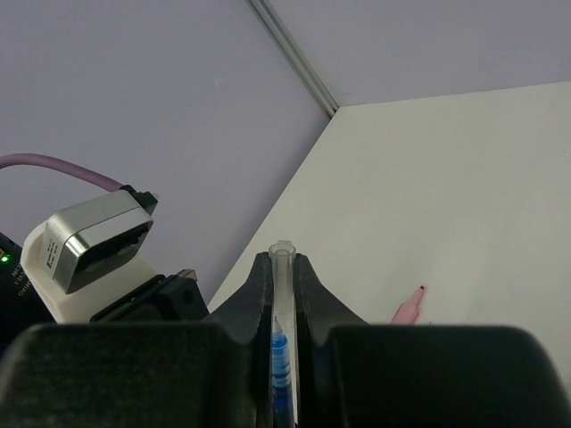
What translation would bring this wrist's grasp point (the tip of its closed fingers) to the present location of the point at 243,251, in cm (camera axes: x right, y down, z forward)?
(-10.4, 5.9, 65.7)

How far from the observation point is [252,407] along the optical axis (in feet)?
0.22

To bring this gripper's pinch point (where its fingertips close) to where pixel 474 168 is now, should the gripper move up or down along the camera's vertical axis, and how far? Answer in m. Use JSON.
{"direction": "up", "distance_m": 0.098}

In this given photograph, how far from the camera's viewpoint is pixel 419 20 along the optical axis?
595mm

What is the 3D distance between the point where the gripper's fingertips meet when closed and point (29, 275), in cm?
12.1

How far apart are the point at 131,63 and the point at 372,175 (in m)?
0.50

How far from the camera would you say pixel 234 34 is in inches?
29.27

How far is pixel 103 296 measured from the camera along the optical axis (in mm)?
179

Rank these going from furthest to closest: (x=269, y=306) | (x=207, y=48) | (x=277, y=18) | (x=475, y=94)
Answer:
(x=277, y=18) > (x=207, y=48) > (x=475, y=94) > (x=269, y=306)

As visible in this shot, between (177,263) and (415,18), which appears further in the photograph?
(177,263)

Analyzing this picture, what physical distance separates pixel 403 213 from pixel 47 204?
60.1cm

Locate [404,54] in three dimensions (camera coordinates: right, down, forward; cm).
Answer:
(22.3, -31.5, 67.1)

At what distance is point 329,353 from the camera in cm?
4.2

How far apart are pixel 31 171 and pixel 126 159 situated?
5.83 inches

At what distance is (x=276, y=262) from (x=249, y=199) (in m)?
0.71

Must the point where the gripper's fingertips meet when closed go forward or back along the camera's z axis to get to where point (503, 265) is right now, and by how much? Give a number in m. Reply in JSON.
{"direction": "forward", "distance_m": 0.299}

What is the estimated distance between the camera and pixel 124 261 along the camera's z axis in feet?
0.61

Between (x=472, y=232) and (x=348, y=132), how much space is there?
1.371ft

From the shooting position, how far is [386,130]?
748 millimetres

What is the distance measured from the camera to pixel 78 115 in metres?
0.59

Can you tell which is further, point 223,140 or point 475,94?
point 223,140

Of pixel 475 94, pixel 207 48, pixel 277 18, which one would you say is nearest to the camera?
pixel 475 94

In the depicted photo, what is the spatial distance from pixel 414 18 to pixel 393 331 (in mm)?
697

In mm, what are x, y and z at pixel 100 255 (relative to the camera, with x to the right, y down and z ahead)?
(-86, 17, 159)

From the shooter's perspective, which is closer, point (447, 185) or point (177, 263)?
point (447, 185)

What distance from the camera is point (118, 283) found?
185 millimetres

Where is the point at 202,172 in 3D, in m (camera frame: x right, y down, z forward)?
(-0.185, -0.097, 0.751)
